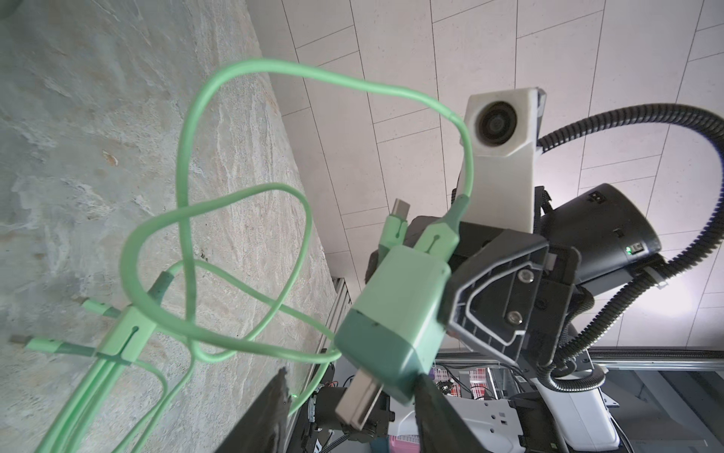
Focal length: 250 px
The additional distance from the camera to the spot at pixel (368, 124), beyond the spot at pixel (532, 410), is 17.0 cm.
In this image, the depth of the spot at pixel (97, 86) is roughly 20.4 cm.
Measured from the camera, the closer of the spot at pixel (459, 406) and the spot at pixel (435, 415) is the spot at pixel (435, 415).
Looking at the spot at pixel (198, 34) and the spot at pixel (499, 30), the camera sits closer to the spot at pixel (198, 34).
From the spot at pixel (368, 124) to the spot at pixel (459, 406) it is 49.5 cm.
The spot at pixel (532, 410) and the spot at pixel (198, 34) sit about 63.1 cm from each other.
